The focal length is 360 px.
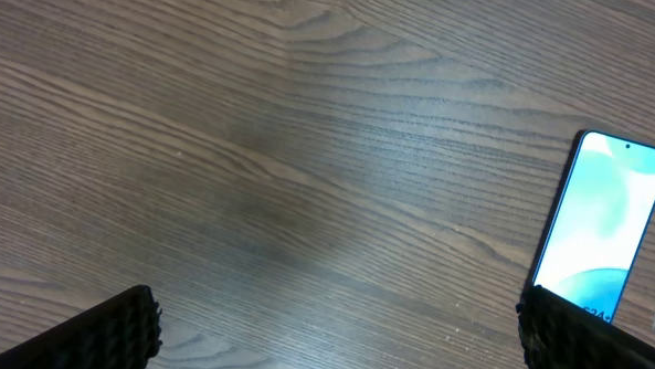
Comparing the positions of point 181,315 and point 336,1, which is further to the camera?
point 181,315

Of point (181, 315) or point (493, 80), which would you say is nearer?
point (493, 80)

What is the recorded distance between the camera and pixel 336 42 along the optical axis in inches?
10.90

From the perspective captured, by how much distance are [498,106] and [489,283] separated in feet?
0.48

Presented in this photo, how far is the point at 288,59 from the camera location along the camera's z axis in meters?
0.28

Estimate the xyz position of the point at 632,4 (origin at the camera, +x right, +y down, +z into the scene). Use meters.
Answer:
(0.239, -0.141, 0.275)

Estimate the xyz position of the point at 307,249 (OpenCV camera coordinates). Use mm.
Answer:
(-16, 53, 297)

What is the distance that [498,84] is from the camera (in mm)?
282

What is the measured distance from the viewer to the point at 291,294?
30.1cm

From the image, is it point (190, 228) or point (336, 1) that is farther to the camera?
point (190, 228)

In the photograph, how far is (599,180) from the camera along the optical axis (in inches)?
11.11

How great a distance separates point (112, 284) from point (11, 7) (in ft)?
0.75

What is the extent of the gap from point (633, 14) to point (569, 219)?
168mm

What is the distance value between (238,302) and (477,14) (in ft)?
0.99

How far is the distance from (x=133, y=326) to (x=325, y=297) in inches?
8.99

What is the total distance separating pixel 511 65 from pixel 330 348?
0.904ft

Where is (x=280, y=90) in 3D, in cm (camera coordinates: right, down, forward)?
(-3.7, -7.4, 28.1)

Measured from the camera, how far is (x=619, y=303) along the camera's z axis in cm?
30.4

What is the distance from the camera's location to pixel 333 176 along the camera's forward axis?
28.9cm

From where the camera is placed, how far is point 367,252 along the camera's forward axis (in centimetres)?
29.7

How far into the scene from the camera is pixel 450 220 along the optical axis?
0.29m
